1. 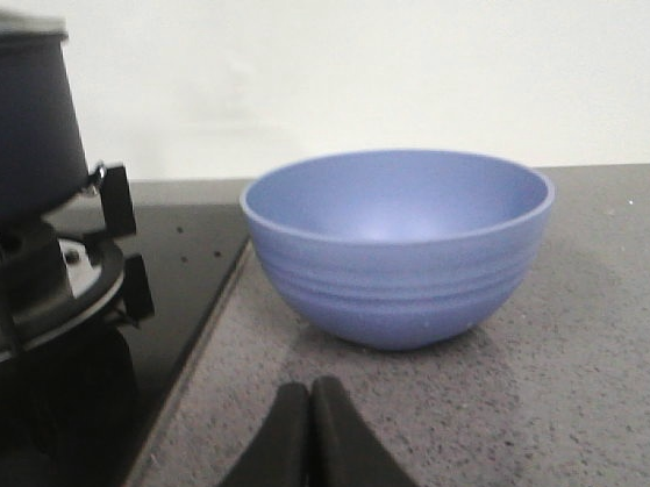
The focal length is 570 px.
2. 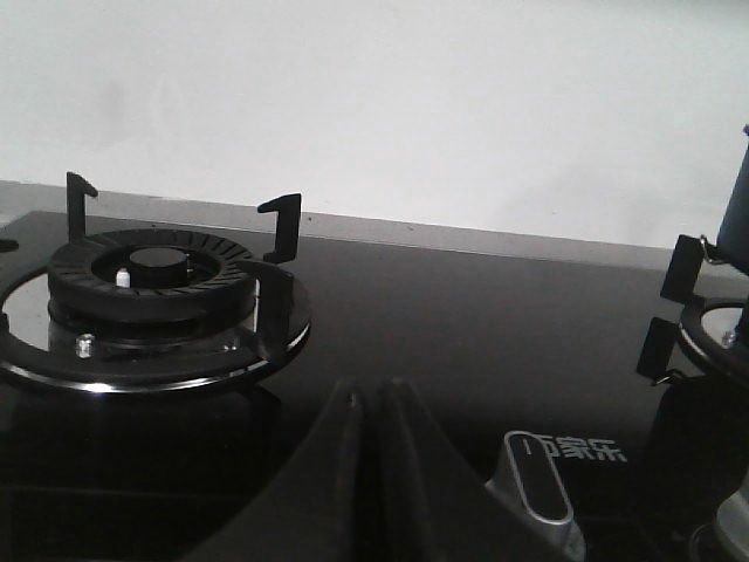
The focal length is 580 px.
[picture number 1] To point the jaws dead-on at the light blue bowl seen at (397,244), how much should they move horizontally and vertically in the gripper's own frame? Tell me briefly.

1.3 inches right and 0.1 inches up should do it.

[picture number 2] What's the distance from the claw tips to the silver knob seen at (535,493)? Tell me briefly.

Around 3.5 inches to the silver knob seen at (535,493).

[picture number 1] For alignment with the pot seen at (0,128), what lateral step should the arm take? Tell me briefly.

For the pot seen at (0,128): 5.7 inches left.

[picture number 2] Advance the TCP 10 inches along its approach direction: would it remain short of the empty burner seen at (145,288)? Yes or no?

no

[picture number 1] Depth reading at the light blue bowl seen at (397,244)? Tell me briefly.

That's 8.5 inches.

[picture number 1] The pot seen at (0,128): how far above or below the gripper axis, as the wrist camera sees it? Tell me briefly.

Moving 1.5 inches up aligns it.

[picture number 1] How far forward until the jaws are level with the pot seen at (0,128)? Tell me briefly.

7.0 inches more.

